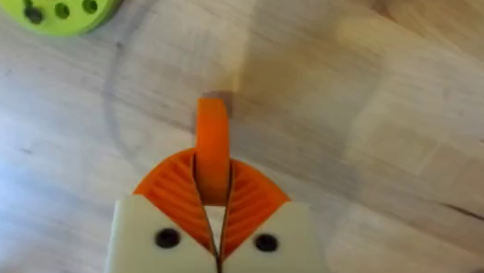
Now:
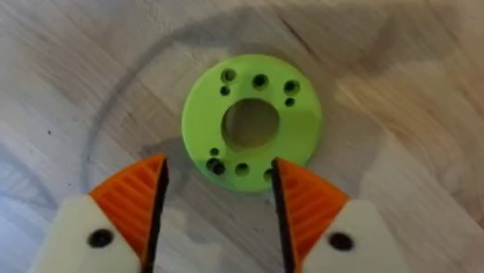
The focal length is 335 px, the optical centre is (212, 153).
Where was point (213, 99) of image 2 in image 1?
out of view
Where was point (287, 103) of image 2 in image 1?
out of view
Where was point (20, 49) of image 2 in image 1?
out of view
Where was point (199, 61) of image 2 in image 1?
out of view
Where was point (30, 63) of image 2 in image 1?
out of view
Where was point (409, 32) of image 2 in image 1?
out of view
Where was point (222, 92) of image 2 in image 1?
out of view
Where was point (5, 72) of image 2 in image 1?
out of view
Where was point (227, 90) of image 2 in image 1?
out of view
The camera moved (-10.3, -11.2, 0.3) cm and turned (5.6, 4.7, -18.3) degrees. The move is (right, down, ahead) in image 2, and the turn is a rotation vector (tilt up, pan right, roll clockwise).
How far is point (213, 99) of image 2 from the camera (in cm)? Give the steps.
Match in image 1: out of view, so can't triangulate
Depth: about 20.7 cm
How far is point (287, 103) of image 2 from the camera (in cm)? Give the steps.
Match in image 1: out of view, so can't triangulate
Depth: about 20.9 cm
